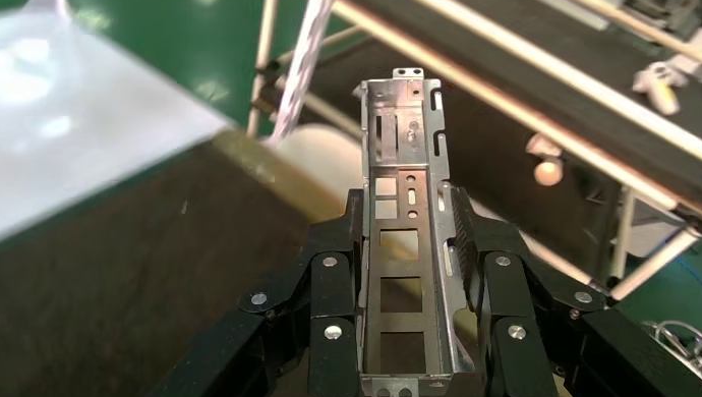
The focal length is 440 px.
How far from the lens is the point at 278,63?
1354 millimetres

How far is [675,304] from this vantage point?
1883mm

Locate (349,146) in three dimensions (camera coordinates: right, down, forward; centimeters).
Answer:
(-0.1, -7.2, 61.5)

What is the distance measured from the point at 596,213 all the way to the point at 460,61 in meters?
0.774

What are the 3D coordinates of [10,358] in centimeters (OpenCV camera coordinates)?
(-20.8, 9.9, 28.4)

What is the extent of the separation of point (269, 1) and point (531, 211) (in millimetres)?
921

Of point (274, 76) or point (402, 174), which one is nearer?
point (402, 174)

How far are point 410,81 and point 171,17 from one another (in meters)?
1.810

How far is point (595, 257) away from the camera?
1218 millimetres

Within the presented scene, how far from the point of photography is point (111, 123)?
636mm

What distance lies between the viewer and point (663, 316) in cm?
180.8

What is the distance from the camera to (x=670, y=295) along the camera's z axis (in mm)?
1912

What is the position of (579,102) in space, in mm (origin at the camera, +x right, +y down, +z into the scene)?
(471, -198, 879)

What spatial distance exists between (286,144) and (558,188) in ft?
3.628

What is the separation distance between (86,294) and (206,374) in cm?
28.9

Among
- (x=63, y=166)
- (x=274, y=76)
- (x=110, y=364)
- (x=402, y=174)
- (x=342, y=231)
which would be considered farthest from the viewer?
(x=274, y=76)

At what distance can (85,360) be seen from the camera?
0.294 meters

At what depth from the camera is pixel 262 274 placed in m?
0.375

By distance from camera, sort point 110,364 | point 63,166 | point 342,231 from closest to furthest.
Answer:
1. point 342,231
2. point 110,364
3. point 63,166

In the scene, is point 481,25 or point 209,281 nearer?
point 209,281

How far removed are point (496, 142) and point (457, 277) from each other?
1.421 m

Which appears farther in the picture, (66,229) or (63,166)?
(63,166)

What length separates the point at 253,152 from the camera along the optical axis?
47.3 cm
